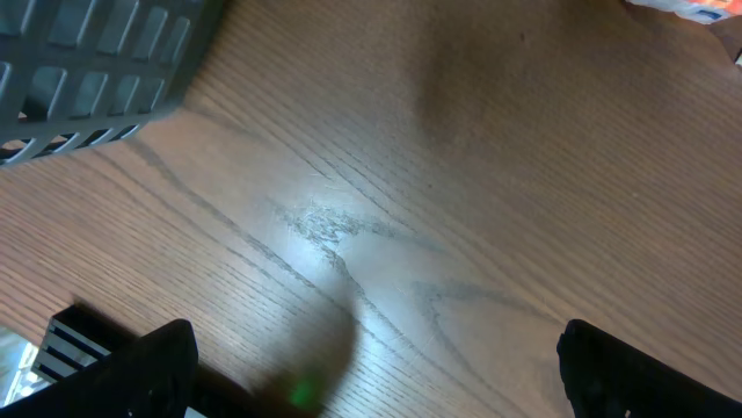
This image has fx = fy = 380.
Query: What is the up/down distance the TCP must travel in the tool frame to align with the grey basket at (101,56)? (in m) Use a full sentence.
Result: Aligning the fingers with the grey basket at (101,56), as seen in the wrist camera, takes a vertical move of 0.061 m up.
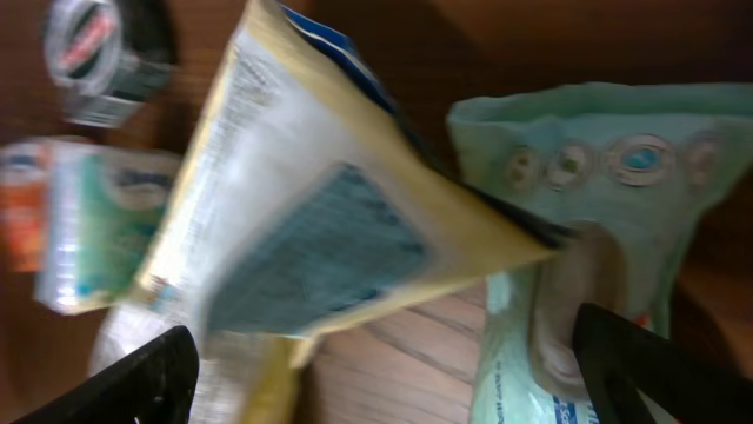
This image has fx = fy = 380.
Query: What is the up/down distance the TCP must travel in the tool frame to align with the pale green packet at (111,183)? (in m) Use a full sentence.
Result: Aligning the fingers with the pale green packet at (111,183), as seen in the wrist camera, takes a vertical move of 0.012 m up.
